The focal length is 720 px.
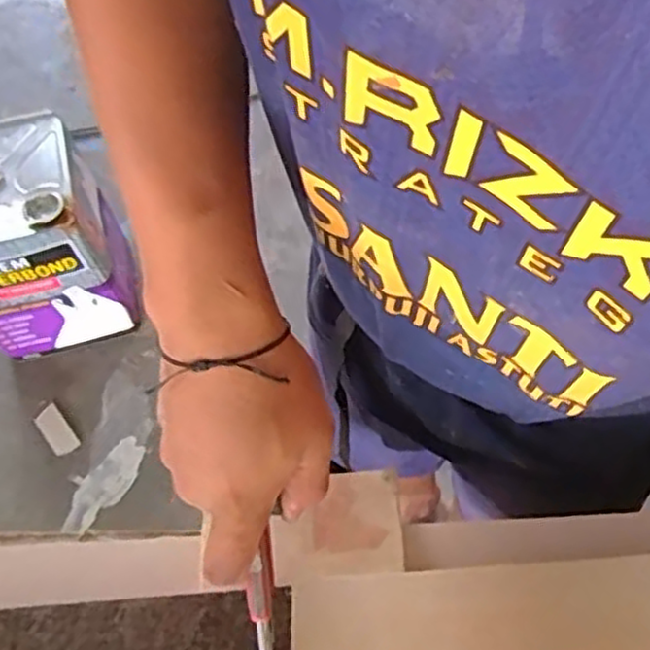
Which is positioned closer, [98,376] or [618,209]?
[618,209]

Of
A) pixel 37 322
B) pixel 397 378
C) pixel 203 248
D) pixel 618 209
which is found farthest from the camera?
pixel 37 322

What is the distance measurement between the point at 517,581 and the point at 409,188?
23.7cm

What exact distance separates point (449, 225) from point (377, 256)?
0.054m

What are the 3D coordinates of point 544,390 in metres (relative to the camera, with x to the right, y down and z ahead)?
(0.101, 0.029, 0.320)

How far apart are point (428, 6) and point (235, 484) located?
0.733 ft

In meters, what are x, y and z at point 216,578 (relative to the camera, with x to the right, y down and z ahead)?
(-0.048, 0.118, 0.356)

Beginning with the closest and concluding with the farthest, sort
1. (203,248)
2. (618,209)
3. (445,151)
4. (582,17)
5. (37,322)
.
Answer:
(582,17) < (618,209) < (445,151) < (203,248) < (37,322)

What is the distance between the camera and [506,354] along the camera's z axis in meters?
0.319

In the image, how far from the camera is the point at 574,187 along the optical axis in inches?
7.98

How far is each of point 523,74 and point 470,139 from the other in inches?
1.35

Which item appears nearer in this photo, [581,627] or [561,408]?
[561,408]

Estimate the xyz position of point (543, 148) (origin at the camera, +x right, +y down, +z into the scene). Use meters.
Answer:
(0.064, -0.052, 0.202)

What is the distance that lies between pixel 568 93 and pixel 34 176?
111.1cm

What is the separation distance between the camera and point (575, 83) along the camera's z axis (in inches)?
7.05

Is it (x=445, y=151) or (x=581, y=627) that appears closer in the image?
(x=445, y=151)

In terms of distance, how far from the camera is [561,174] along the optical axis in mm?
204

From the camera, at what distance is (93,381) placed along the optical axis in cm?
136.5

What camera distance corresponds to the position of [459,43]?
19.4 centimetres

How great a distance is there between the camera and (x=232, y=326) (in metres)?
0.323

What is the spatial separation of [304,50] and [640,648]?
337 mm

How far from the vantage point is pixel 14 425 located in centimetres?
137.0

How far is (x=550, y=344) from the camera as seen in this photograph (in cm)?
28.4
